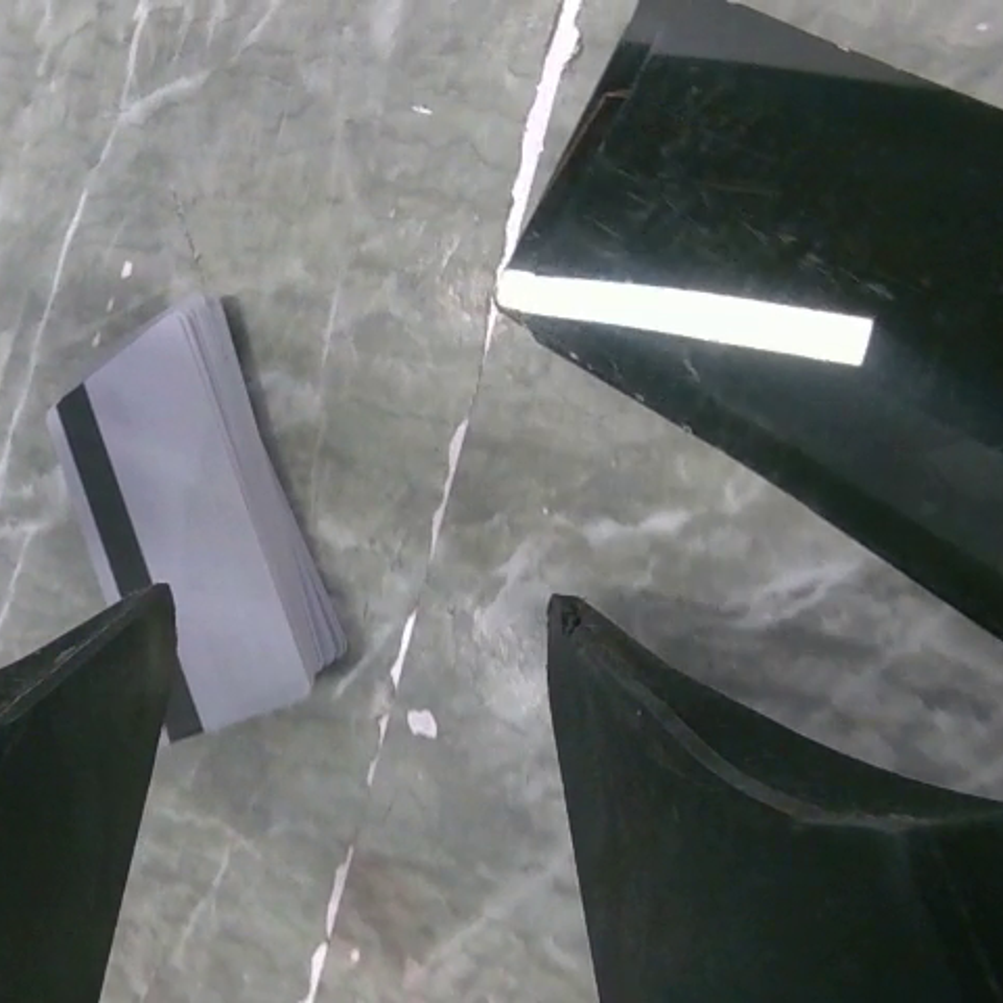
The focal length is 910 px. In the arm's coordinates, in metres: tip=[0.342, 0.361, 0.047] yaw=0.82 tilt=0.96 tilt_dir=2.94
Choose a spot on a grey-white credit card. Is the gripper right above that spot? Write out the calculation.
Grey-white credit card: at (187, 512)
Spot straight below the gripper: (460, 581)
Error right in the picture ≈ -0.060 m
Error up in the picture ≈ 0.011 m
Picture right, in the arm's axes = (cos(yaw), sin(yaw)) = (cos(0.82), sin(0.82)) = (0.682, 0.731)
Picture up, in the arm's axes = (-sin(yaw), cos(yaw)) = (-0.731, 0.682)
Move = error right · picture right + error up · picture up = -0.060 · (0.682, 0.731) + 0.011 · (-0.731, 0.682) = (-0.049, -0.036) m
New position = tip + move = (0.342, 0.361) + (-0.049, -0.036) = (0.293, 0.325) m
Length of the move = √((-0.049)² + (-0.036)²) = 0.061 m
Lined up (within 0.02 m)? 0.061 ≥ 0.02, so no
